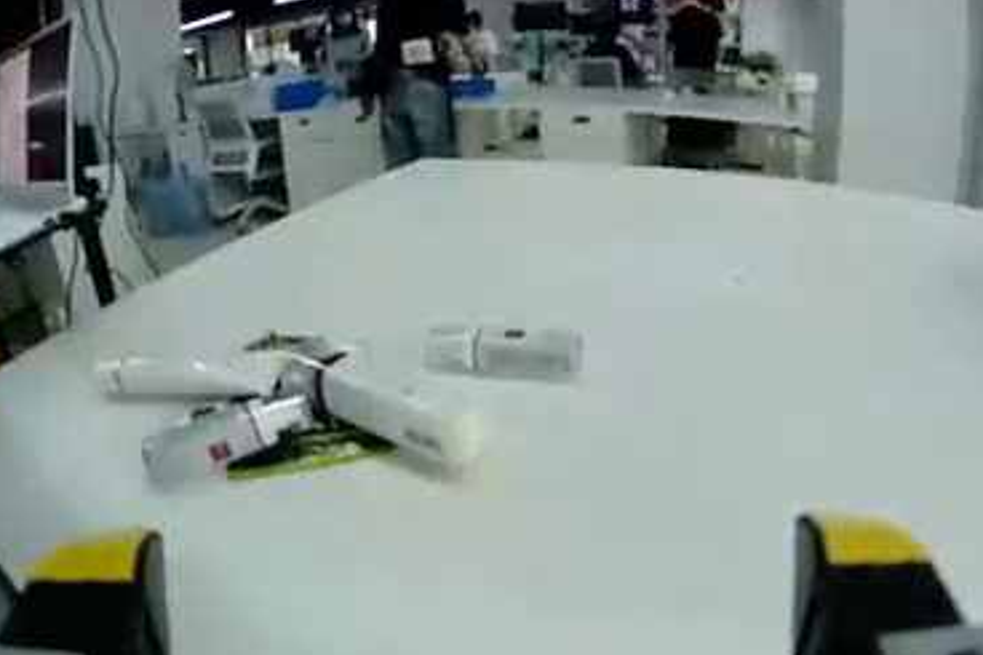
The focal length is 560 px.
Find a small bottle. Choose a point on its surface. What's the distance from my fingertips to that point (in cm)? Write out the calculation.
Where the fingertips would meet: at (525, 511), depth ≈ 12.8 cm
Small bottle: at (463, 351), depth ≈ 43.9 cm
Ahead = object depth − fingertip depth = 43.9 − 12.8 = 31.1 cm
Right of the fingertips ≈ -2.3 cm
Down from the fingertips ≈ -0.1 cm
Straight-line distance = √(ahead² + right² + down²) = √(31.1² + (-2.3)² + (-0.1)²) = 31.2 cm
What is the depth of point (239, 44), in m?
4.901
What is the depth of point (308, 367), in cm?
40.0
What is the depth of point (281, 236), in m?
0.818
